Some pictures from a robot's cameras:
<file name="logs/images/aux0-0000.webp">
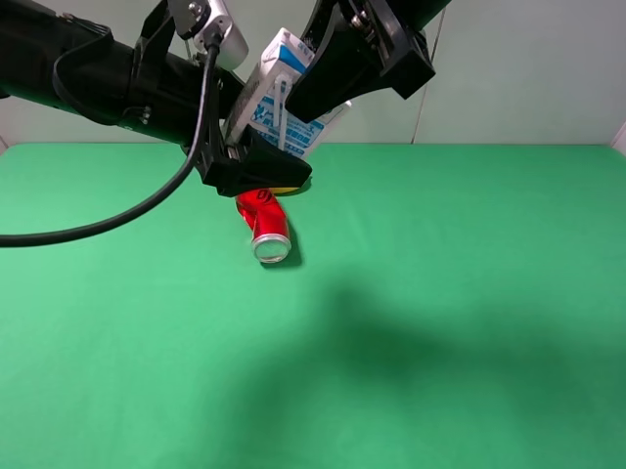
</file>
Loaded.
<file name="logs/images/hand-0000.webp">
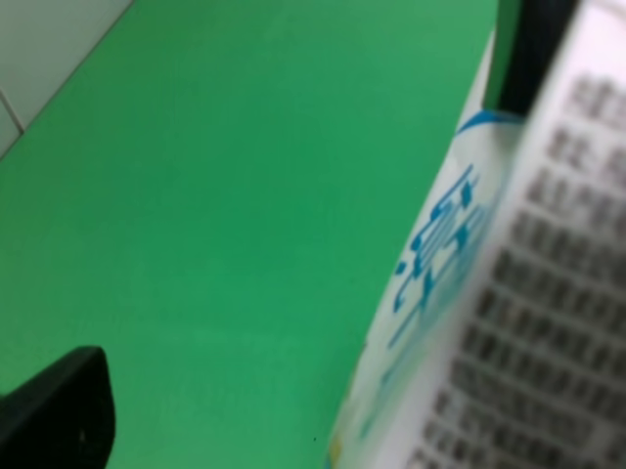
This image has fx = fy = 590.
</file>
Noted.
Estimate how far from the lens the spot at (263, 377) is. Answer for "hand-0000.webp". About 33.1 cm.
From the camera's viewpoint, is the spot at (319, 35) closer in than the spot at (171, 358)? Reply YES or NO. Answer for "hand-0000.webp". NO.
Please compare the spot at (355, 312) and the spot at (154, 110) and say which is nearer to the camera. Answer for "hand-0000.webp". The spot at (355, 312).
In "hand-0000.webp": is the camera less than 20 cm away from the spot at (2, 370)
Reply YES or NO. NO.
